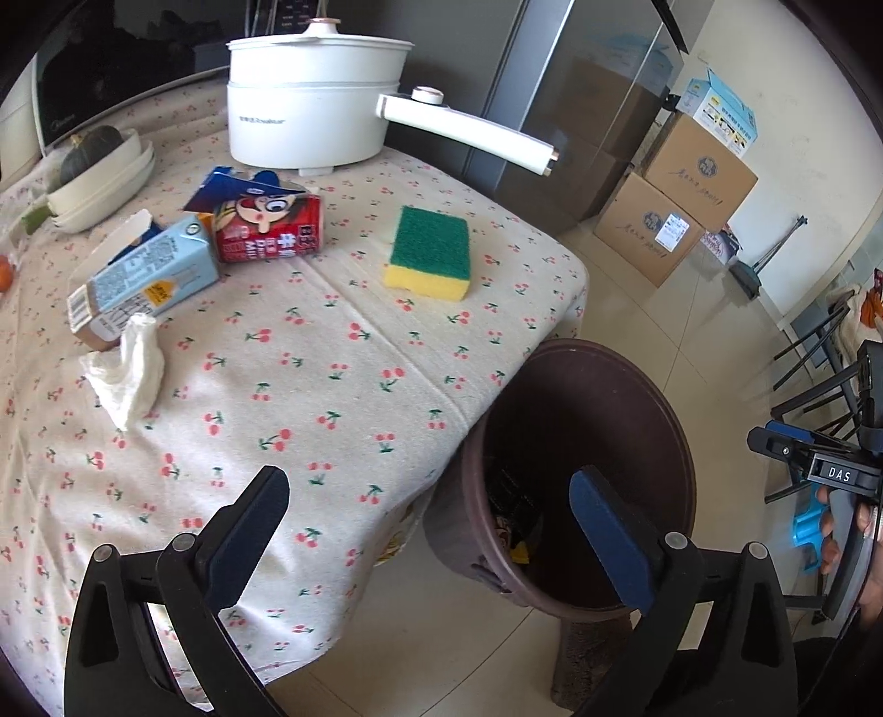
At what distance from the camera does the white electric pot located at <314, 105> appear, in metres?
The white electric pot located at <314, 105> has a depth from the camera of 0.256 m.
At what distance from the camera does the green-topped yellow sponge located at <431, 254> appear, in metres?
The green-topped yellow sponge located at <431, 254> has a depth from the camera of 0.239 m.
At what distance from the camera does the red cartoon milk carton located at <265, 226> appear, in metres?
The red cartoon milk carton located at <265, 226> has a depth from the camera of 0.206 m.
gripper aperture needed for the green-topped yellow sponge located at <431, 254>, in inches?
The estimated width of the green-topped yellow sponge located at <431, 254> is 2.3 in.
